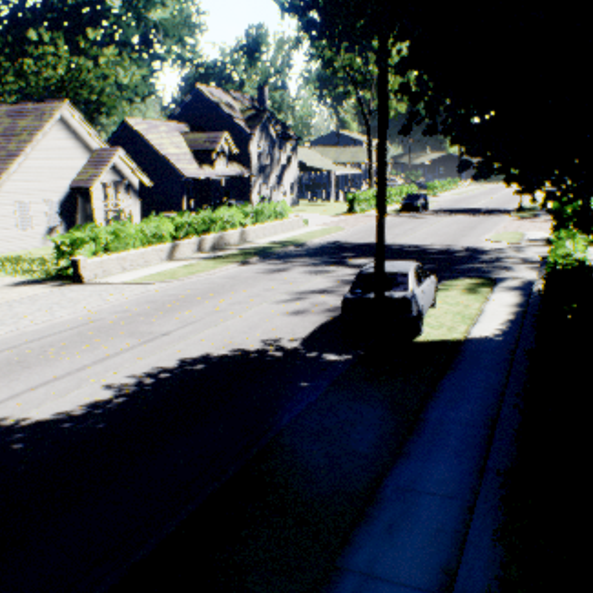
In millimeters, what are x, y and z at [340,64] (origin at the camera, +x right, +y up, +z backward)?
(4475, 22881, -58818)

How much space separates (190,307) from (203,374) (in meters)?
6.16

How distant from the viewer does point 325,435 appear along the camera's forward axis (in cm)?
904

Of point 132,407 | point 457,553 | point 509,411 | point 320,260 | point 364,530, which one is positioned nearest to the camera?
point 457,553

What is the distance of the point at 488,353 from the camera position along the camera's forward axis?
12.9 meters

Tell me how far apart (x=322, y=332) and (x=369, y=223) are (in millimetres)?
29082

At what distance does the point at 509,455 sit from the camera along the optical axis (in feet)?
22.3

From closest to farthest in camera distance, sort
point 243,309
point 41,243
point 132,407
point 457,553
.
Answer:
1. point 457,553
2. point 132,407
3. point 243,309
4. point 41,243

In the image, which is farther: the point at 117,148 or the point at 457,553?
the point at 117,148

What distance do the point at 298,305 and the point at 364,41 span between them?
9.39 m

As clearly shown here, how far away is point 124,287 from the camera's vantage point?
21.1 m

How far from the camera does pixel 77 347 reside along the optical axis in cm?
1415

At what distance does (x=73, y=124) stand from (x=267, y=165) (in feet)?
80.1

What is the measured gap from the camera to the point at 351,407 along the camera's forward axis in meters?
10.1

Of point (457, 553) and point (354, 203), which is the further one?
point (354, 203)

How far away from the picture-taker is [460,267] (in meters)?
24.1

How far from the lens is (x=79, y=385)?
1164 cm

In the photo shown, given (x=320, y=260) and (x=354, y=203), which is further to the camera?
(x=354, y=203)

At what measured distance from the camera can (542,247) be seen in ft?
97.4

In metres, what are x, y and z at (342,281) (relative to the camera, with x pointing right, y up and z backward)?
(1.74, 0.52, -21.67)

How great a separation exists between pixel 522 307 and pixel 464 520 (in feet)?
37.6

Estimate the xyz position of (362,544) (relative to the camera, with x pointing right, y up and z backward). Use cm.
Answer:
(74, -277, -637)

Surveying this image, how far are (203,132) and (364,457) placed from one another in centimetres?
4492
